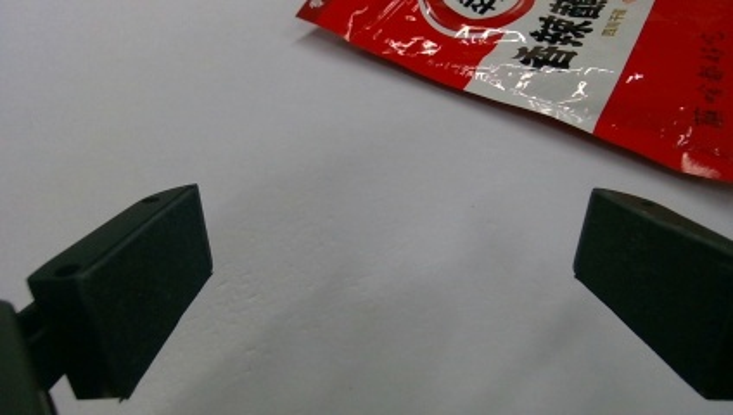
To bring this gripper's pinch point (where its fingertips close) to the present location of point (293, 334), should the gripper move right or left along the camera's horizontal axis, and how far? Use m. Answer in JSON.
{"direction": "left", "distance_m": 0.035}

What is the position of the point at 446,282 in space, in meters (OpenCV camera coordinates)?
(0.029, 0.027, 0.134)

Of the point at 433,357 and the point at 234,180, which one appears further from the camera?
the point at 234,180

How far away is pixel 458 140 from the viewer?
169mm

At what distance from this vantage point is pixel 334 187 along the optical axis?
15.8 cm

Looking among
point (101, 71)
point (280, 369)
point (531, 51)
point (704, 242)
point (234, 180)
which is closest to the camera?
point (704, 242)

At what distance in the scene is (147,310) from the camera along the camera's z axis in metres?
0.068

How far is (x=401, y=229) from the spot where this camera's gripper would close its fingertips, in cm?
3.5

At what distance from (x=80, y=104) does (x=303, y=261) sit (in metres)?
0.152

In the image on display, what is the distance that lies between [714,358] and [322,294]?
10.2cm

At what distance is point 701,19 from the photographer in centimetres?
17.4

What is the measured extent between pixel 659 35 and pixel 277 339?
21.3 centimetres

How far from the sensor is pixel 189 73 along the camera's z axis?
0.658ft

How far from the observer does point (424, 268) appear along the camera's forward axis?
0.137 m

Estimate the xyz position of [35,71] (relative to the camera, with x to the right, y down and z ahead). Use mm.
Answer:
(-184, -76, 207)

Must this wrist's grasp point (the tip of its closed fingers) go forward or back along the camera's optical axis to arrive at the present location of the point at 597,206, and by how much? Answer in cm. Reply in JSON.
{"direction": "back", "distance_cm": 2.7}

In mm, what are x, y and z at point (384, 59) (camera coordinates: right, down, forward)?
(10, -79, 201)

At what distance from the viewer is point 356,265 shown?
139 millimetres

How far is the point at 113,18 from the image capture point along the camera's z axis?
0.761ft

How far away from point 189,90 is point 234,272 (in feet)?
0.358

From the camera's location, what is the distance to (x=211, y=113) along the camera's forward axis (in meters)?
0.184

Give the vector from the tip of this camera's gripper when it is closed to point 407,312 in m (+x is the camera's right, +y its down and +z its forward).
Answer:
(0.004, 0.034, 0.017)

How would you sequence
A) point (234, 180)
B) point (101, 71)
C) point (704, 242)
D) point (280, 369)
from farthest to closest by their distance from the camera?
point (101, 71)
point (234, 180)
point (280, 369)
point (704, 242)

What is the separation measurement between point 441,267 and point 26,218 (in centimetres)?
17.1

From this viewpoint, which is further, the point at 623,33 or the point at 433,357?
the point at 623,33

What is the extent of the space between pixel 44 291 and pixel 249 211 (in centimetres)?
9.9

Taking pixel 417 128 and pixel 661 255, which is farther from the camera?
pixel 417 128
